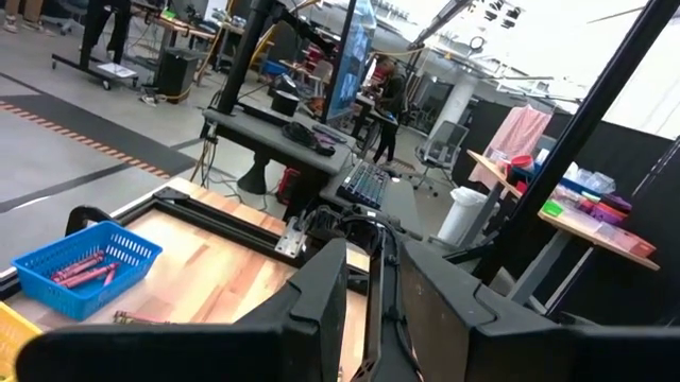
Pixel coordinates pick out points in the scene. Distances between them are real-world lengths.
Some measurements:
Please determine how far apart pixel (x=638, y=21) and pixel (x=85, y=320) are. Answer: 96.3 cm
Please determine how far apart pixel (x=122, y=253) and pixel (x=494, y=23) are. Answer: 542.3 cm
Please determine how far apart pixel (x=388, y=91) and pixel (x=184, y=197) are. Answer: 366.0 cm
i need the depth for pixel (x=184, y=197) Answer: 79.7 cm
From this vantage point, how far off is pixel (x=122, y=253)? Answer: 57.3 cm
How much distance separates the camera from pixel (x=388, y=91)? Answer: 412.0 cm
